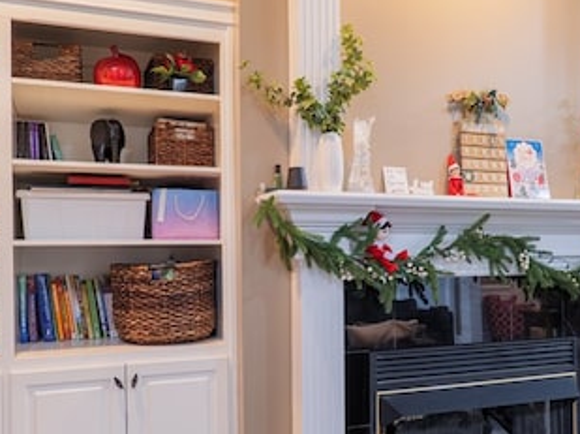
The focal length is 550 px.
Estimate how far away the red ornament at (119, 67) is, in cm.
209.8
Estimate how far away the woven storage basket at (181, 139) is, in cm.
211.0
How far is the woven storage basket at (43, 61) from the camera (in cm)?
199.3
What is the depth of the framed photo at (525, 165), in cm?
237.7
